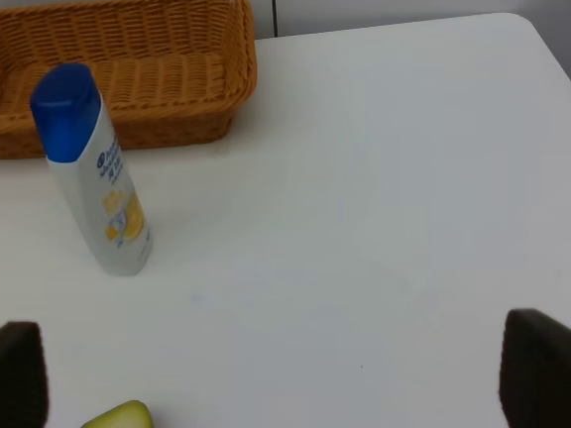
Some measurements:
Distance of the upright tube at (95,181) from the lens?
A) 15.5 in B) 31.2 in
A
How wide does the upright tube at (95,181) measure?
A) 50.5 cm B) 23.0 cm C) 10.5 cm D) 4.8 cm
D
